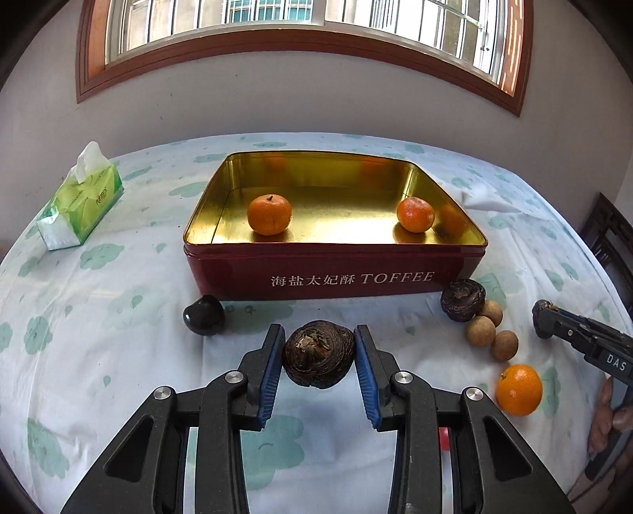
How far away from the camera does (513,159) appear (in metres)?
0.690

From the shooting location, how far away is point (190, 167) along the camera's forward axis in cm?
34.3

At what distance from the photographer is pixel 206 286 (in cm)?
15.7

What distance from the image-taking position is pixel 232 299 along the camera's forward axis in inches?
6.58

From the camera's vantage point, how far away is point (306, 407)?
12.1 centimetres

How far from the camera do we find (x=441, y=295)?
177 mm

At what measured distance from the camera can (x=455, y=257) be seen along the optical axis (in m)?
0.163

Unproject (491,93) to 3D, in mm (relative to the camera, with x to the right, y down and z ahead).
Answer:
(593, -595, 500)

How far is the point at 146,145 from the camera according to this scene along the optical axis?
52.2 cm

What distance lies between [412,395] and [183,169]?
0.422 m

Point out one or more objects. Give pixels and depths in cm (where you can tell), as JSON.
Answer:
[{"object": "smooth dark fruit", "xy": [204, 316], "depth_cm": 13.7}, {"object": "red tin", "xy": [336, 273], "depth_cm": 16.0}, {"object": "dark wrinkly fruit", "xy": [319, 359], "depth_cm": 10.2}, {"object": "green tissue pack", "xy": [81, 202]}, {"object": "orange", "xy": [519, 390]}]

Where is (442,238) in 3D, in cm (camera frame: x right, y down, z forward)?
(13.5, -3.2, 23.9)

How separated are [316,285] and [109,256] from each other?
0.724 feet

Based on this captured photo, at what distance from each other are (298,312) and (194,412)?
108 mm

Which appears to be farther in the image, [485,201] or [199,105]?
[199,105]

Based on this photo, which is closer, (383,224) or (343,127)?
(383,224)

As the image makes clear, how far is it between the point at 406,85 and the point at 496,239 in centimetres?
54.5

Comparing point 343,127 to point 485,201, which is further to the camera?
point 343,127
